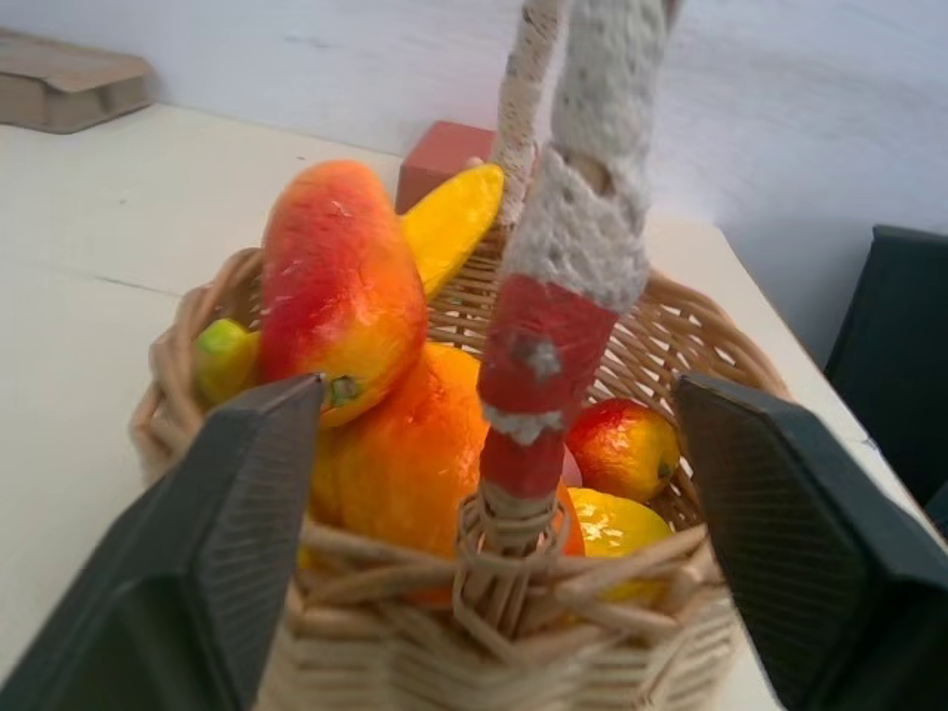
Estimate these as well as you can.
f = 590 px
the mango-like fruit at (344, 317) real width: 46 millimeters.
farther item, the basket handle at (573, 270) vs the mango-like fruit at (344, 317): The mango-like fruit.
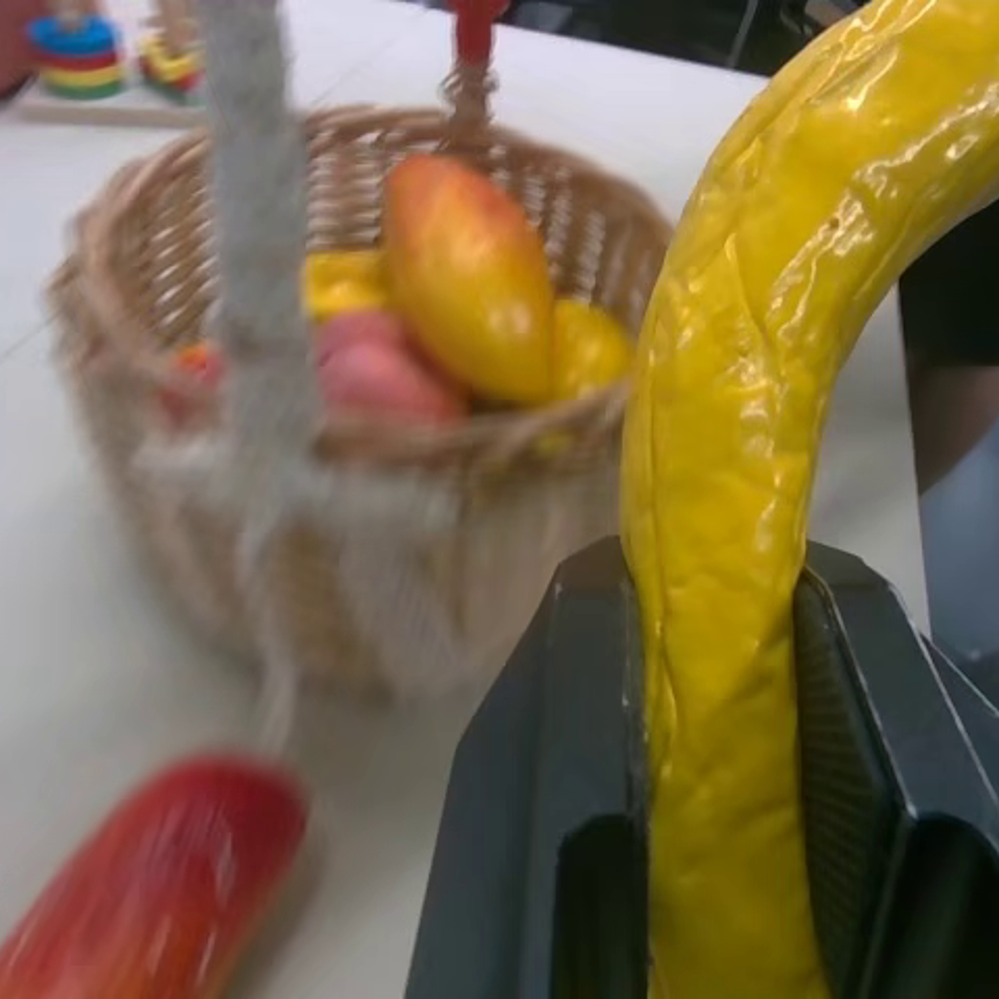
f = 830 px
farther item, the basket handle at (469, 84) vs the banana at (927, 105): The basket handle.
